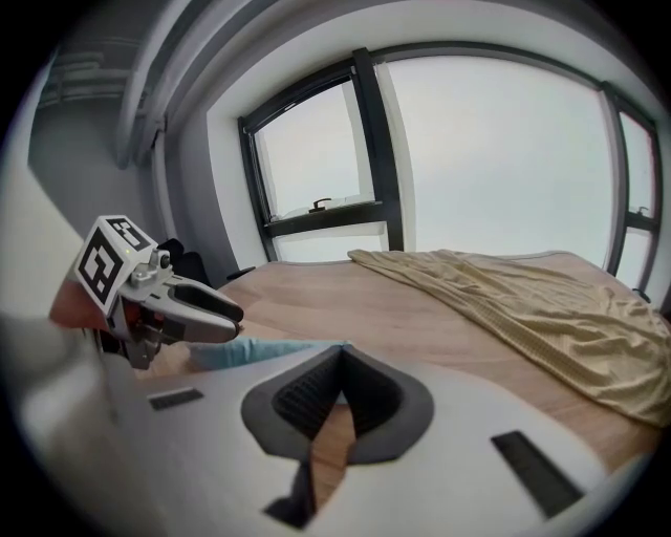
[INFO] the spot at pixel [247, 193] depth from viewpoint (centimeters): 98.0
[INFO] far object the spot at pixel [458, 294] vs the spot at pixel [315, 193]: spot at pixel [315, 193]
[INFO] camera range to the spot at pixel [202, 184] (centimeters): 80.1
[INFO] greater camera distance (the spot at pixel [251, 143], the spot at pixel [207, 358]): spot at pixel [251, 143]
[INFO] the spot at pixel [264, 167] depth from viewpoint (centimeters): 98.3
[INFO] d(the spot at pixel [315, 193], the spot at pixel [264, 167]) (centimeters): 47.0
